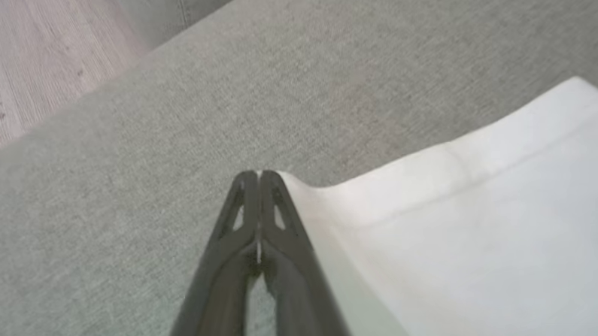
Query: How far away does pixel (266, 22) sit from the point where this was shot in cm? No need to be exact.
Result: 18 centimetres
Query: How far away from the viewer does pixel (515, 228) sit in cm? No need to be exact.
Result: 12 centimetres
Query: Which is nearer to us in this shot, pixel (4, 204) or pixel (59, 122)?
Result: pixel (4, 204)
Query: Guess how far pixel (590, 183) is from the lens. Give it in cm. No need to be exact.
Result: 13 centimetres
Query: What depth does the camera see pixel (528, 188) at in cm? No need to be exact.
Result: 13 centimetres
